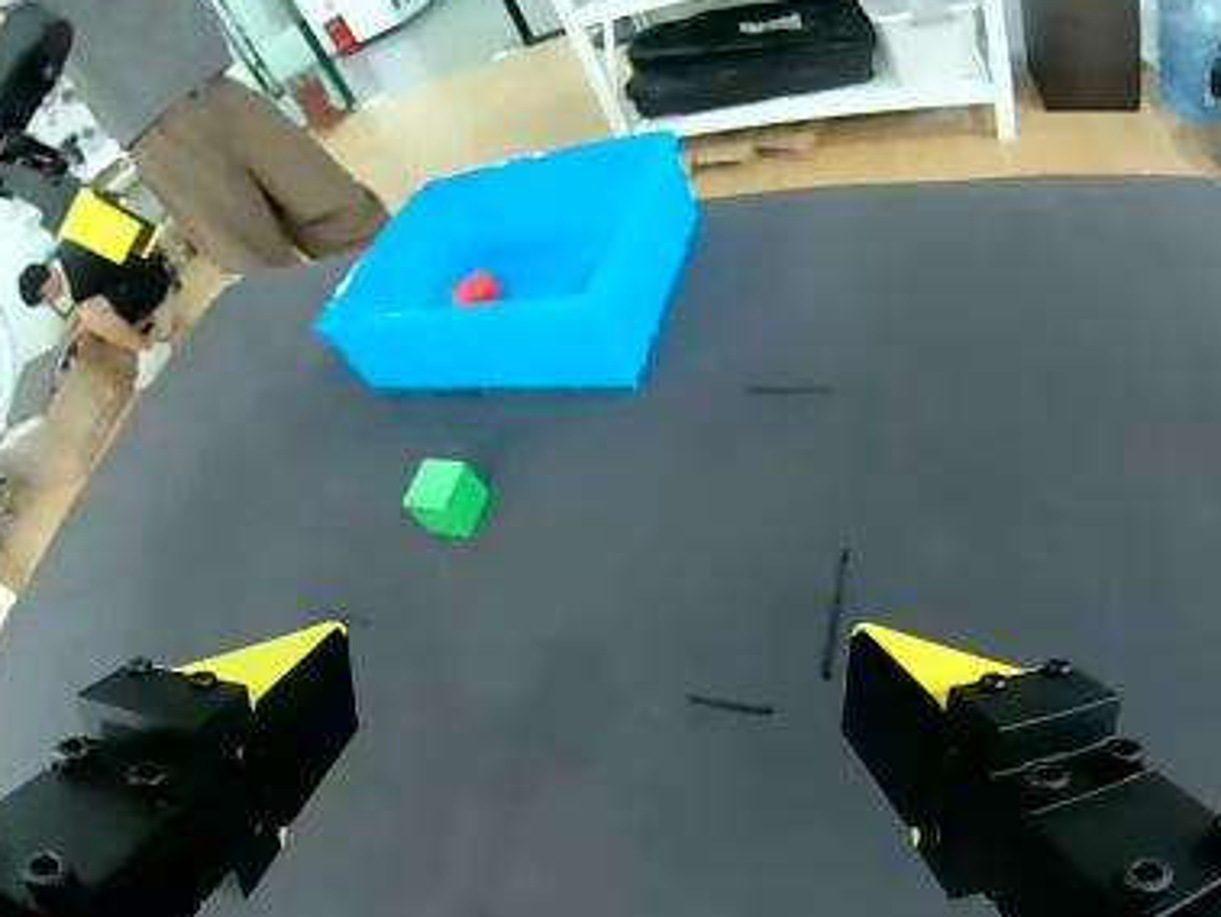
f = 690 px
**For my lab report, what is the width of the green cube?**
46 millimeters

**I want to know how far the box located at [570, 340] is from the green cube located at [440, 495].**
108 millimeters

